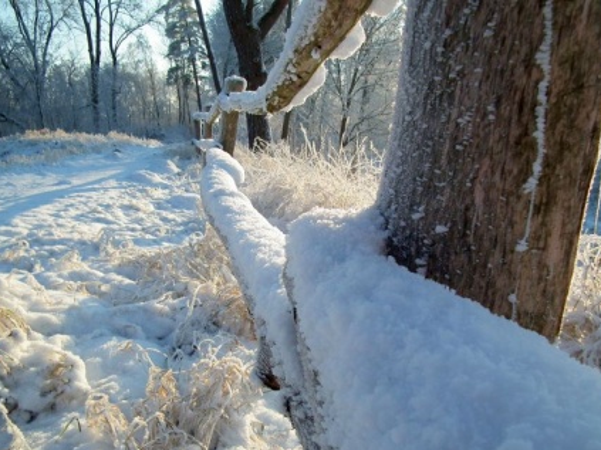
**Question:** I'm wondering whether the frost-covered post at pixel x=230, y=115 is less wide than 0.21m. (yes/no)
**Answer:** Yes.

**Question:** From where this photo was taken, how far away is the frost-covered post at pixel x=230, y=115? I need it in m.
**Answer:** 3.11m.

